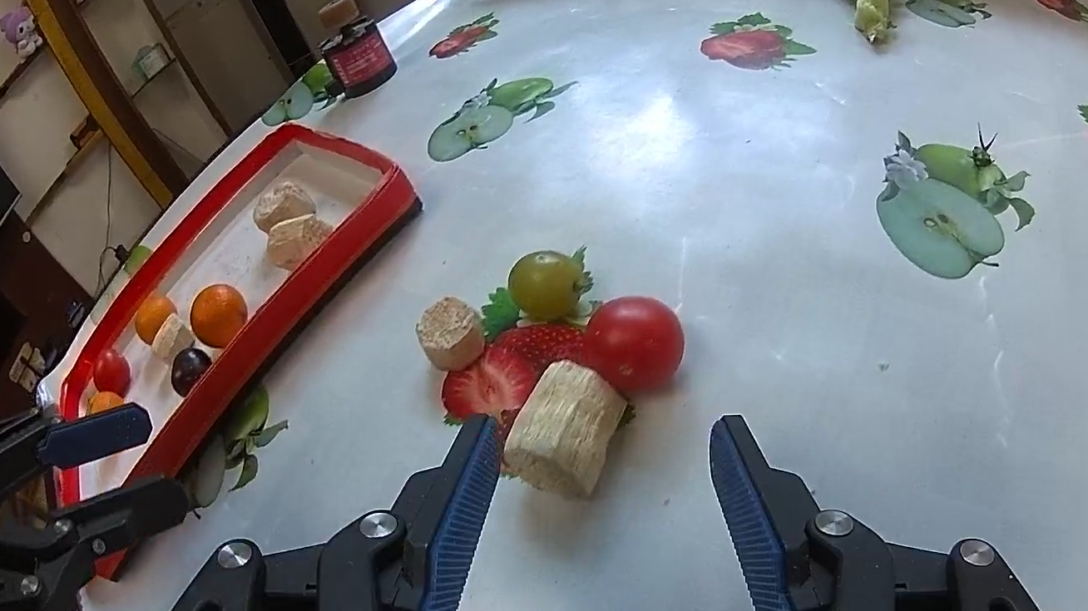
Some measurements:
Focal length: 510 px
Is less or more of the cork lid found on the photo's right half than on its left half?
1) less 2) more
1
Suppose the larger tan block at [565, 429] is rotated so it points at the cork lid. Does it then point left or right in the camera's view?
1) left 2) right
1
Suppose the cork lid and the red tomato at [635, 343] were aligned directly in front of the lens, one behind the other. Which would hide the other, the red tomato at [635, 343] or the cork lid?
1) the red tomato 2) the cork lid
1
